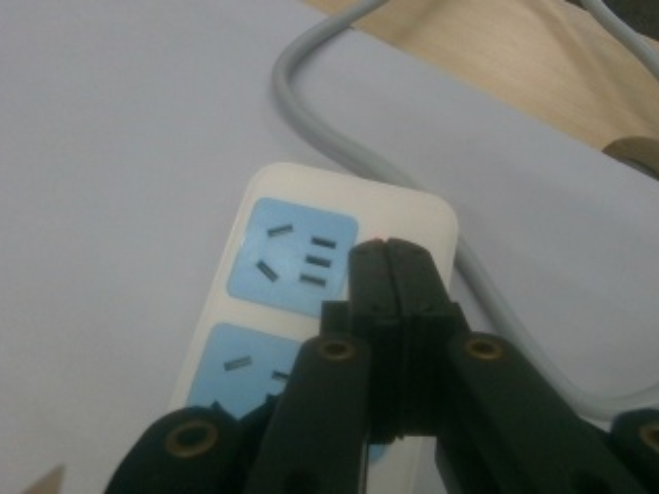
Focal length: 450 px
Euclidean the top blue socket at (291, 254)–pixel (264, 175):
0.030 metres.
the top blue socket at (291, 254) camera distance:
0.141 metres.
pixel (340, 326) distance from viewpoint:
0.089 metres.
closer to camera (pixel (264, 175) vs pixel (46, 77)):
Pixel (264, 175).
depth reading for pixel (188, 293):
0.168 metres.
pixel (202, 268) distance to camera:
0.171 metres.
lens-to-pixel (42, 390) distance:
0.158 metres.
pixel (114, 365) depth from viewpoint:
0.160 metres.
